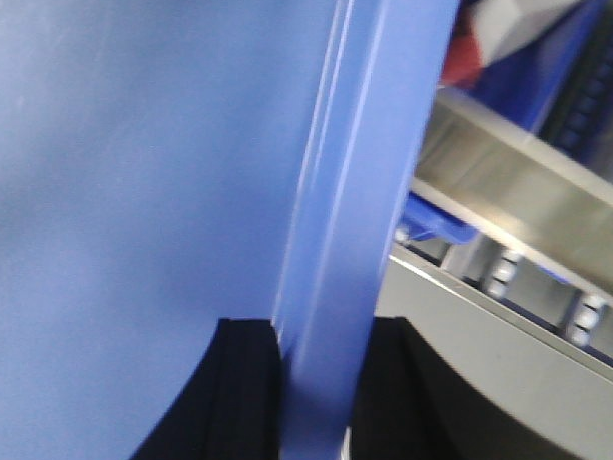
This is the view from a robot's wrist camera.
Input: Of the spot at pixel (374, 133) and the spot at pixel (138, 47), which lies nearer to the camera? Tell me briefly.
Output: The spot at pixel (374, 133), by the look of it.
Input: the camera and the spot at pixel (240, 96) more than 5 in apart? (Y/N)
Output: Y
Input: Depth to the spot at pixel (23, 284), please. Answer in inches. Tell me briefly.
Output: 6.2 in from the camera.
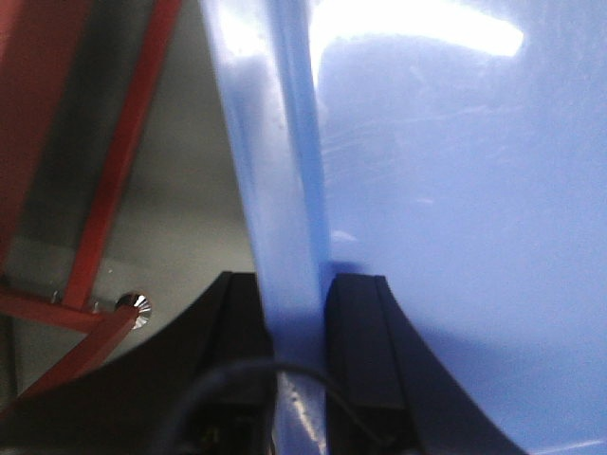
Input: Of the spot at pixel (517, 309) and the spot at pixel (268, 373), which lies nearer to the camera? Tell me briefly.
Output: The spot at pixel (268, 373), by the look of it.
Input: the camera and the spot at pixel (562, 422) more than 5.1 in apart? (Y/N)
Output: Y
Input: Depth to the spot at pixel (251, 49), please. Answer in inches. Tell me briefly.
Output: 3.4 in from the camera.
